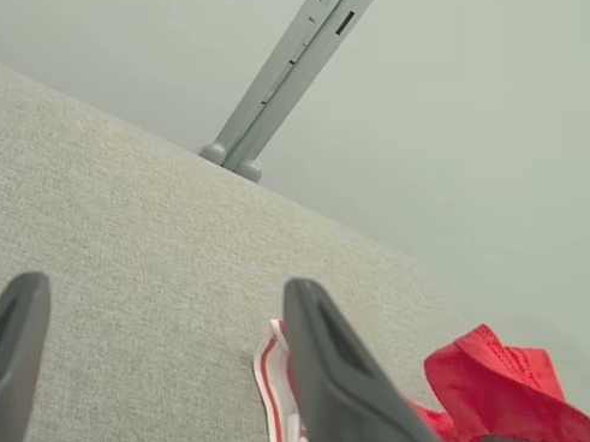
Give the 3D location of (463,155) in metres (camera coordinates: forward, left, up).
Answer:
(1.036, -0.259, 0.102)

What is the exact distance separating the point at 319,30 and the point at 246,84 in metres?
0.12

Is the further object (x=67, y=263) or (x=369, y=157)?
(x=369, y=157)

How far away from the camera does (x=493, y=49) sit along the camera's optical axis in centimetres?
94.6

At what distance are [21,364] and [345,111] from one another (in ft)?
2.99

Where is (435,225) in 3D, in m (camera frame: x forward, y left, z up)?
(1.106, -0.235, -0.009)

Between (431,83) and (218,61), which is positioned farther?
(431,83)

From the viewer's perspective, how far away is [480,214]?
3.631ft

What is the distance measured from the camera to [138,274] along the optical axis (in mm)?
341

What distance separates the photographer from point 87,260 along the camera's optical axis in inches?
12.71

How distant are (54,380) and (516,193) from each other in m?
0.97

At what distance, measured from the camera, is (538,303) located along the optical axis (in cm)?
123.9

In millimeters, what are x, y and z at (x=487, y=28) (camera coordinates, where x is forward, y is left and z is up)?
(927, -260, 269)

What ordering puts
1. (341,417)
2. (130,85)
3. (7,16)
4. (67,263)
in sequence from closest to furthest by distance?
(341,417) < (67,263) < (7,16) < (130,85)

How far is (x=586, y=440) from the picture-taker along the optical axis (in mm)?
309

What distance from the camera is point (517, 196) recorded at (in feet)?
3.60

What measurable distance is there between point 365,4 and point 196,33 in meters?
0.23

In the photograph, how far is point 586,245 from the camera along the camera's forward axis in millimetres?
1176

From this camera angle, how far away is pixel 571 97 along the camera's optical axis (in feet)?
3.31

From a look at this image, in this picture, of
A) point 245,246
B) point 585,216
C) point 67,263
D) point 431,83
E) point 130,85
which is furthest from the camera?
point 585,216

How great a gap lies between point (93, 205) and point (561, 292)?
1.08 metres

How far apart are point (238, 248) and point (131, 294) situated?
0.12 meters

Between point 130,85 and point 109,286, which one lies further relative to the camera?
point 130,85
